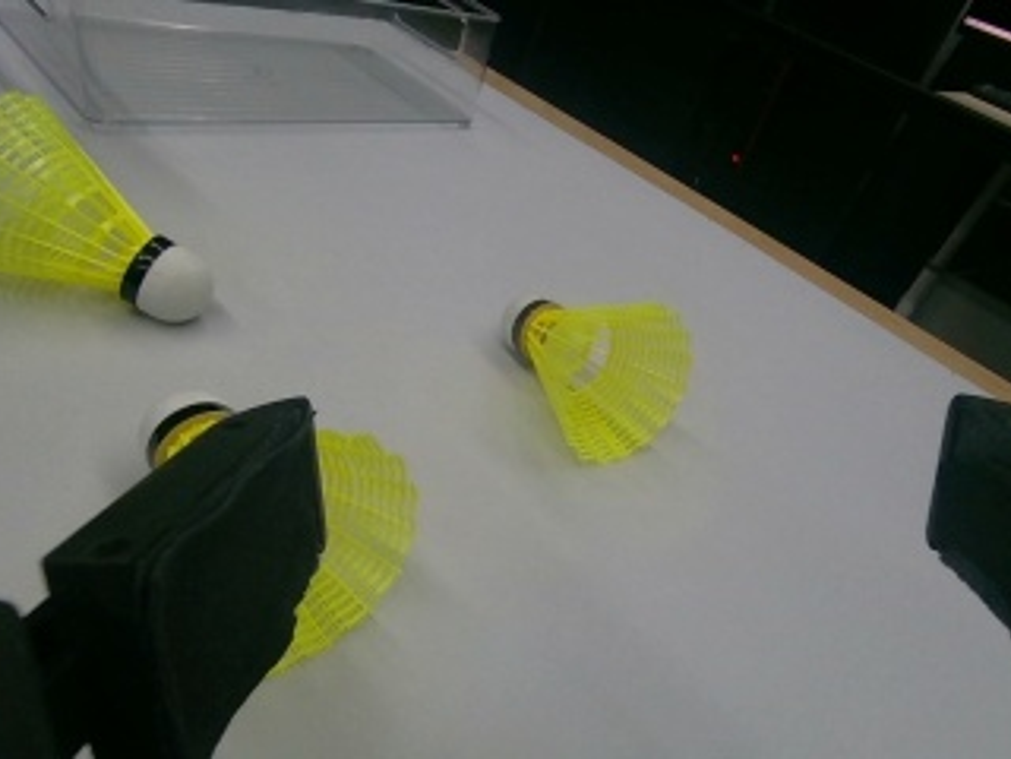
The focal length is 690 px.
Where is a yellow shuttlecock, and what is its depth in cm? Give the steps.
Position in the image: (605, 355)
Endpoints: (593, 460), (598, 308)
Size in the image = √((598 − 593)² + (460 − 308)²) = 152 px
Physical size ≈ 5.9 cm
Distance from the camera = focal length × physical size / size in the image = 690 × 5.9 / 152 = 26.8 cm
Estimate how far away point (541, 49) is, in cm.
151.0
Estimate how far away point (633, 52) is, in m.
1.533
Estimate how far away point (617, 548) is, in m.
0.233
